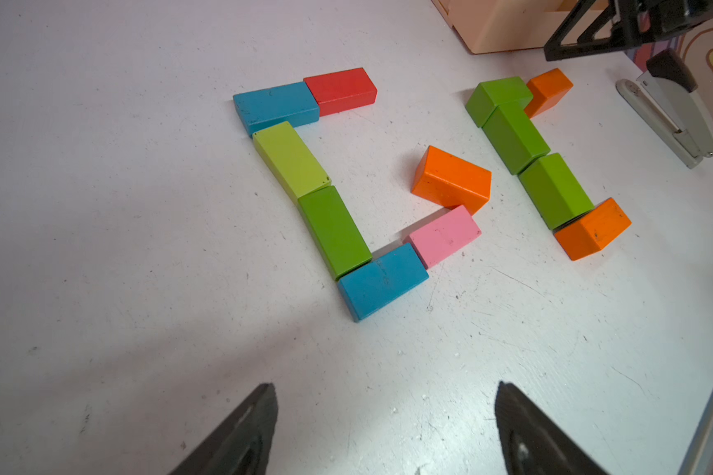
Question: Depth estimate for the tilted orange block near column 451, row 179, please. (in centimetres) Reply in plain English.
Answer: The z-distance from the camera to the tilted orange block near column 451, row 179 is 22.3 cm.

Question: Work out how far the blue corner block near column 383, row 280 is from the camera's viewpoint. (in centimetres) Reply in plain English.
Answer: In this image, the depth of the blue corner block near column 383, row 280 is roughly 19.0 cm.

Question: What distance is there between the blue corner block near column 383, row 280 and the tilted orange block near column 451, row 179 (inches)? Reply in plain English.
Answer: As the crow flies, the blue corner block near column 383, row 280 to the tilted orange block near column 451, row 179 is 3.8 in.

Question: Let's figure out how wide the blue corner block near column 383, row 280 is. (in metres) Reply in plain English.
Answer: The real-world width of the blue corner block near column 383, row 280 is close to 0.029 m.

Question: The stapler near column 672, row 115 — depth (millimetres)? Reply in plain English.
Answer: The stapler near column 672, row 115 is at a depth of 381 mm.

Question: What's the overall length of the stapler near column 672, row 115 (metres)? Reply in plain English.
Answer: In the real world, the longest dimension of the stapler near column 672, row 115 is about 0.135 m.

